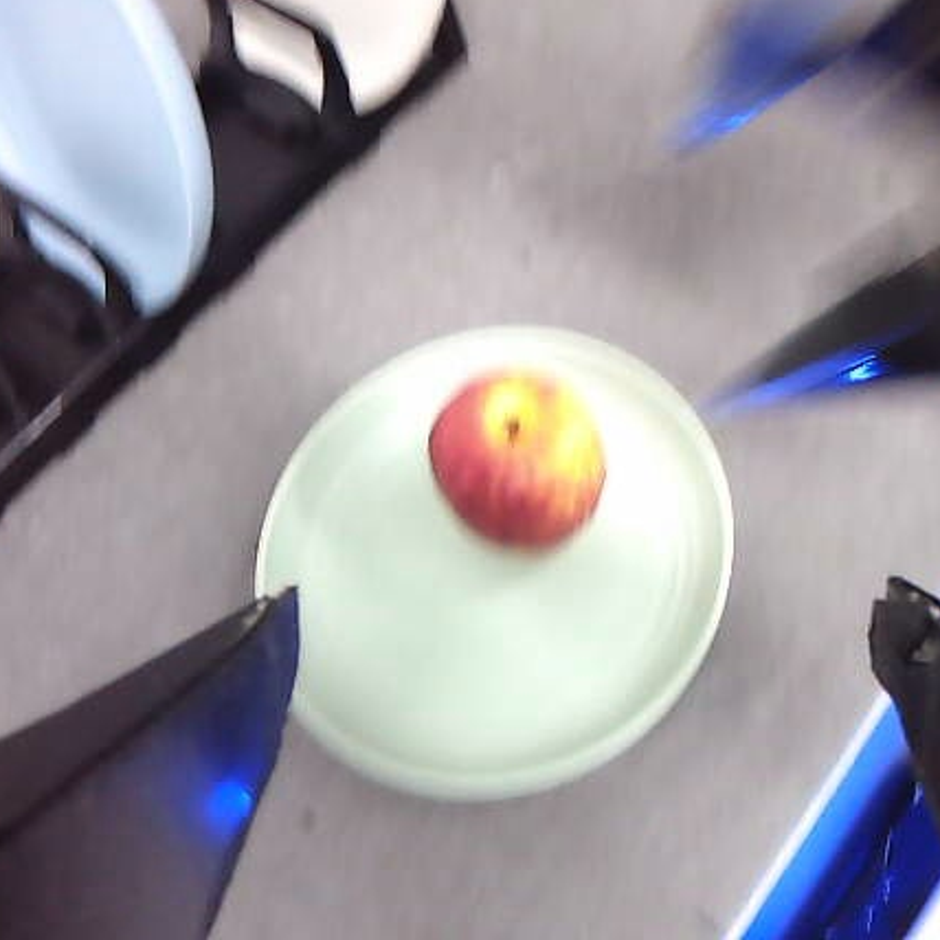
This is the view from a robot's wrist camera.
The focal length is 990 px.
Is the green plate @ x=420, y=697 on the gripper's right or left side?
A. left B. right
A.
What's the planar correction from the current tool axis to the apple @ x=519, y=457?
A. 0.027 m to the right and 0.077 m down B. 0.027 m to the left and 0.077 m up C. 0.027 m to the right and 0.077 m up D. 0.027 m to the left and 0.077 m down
D.
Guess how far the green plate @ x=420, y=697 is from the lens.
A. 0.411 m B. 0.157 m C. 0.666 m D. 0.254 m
A.
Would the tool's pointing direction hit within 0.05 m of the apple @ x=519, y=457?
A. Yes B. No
B.
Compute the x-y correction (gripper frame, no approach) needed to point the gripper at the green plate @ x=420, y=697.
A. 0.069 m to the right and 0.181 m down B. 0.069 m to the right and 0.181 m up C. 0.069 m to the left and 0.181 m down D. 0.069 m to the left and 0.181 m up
C.
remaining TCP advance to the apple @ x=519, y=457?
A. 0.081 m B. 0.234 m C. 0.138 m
B.
